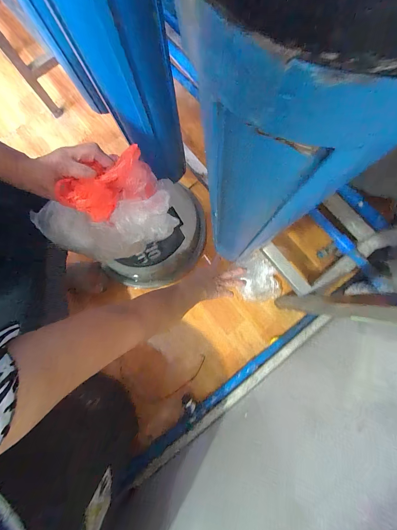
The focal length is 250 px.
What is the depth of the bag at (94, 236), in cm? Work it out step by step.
Edges: (45, 237), (179, 220)
Physical span ≈ 23.2 cm
Apparent span = √((179 − 45)² + (237 − 220)²) = 135 px
Distance from the camera = focal length × physical span / apparent span = 250 × 23.2 / 135 = 43.0 cm
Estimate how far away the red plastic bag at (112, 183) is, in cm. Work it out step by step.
Edges: (55, 198), (140, 152)
Physical span ≈ 13.9 cm
Apparent span = √((140 − 55)² + (198 − 152)²) = 97 px
Distance from the camera = focal length × physical span / apparent span = 250 × 13.9 / 97 = 35.8 cm
